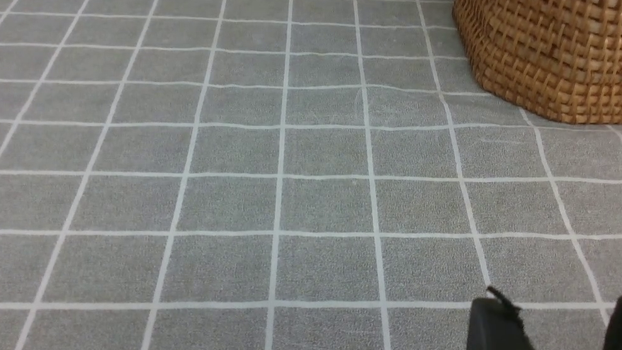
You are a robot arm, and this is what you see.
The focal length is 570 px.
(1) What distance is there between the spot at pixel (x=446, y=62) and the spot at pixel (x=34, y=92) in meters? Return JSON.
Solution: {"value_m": 0.256}
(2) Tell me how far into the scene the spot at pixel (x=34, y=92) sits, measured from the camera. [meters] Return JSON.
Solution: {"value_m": 0.342}
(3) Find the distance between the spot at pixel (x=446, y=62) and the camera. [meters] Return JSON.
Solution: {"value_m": 0.380}
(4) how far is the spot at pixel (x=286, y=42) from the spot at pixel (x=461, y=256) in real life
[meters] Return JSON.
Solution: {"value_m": 0.203}
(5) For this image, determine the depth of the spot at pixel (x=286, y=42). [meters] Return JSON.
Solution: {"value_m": 0.391}
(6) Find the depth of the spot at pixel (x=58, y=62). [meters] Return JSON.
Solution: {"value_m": 0.364}
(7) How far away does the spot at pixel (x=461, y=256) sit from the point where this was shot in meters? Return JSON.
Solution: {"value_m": 0.258}
